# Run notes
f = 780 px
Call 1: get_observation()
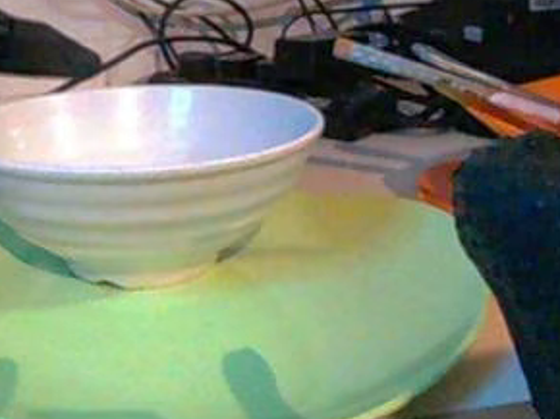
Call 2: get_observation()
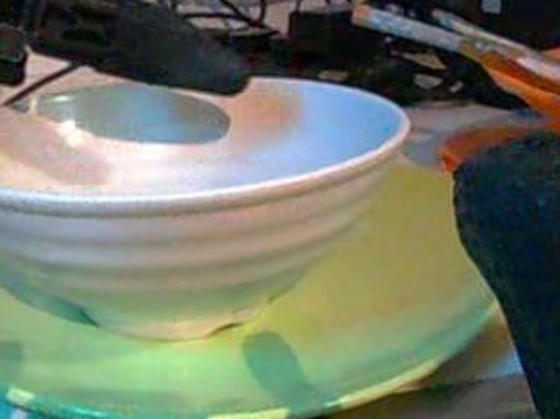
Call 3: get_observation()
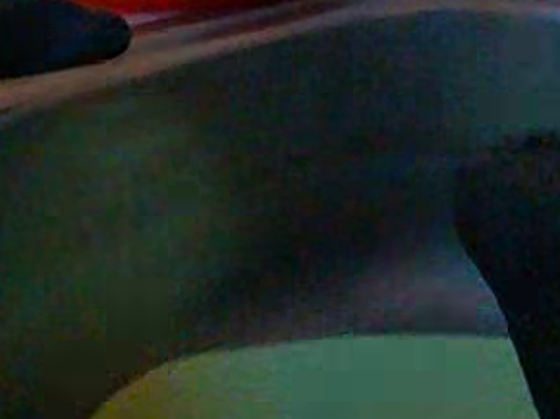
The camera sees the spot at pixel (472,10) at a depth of 40 cm.
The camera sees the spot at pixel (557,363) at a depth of 9 cm.
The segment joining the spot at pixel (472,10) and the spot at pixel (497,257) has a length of 33 cm.
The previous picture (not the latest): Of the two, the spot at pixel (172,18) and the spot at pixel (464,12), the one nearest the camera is the spot at pixel (172,18).
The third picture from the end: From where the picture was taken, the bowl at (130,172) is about 26 cm away.
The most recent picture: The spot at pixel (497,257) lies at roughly 10 cm from the camera.
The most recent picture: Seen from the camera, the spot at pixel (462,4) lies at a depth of 41 cm.
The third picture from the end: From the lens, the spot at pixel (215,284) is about 33 cm away.
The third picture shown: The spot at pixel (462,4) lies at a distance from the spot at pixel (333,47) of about 8 cm.
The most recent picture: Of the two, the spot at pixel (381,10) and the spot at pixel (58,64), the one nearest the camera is the spot at pixel (58,64).
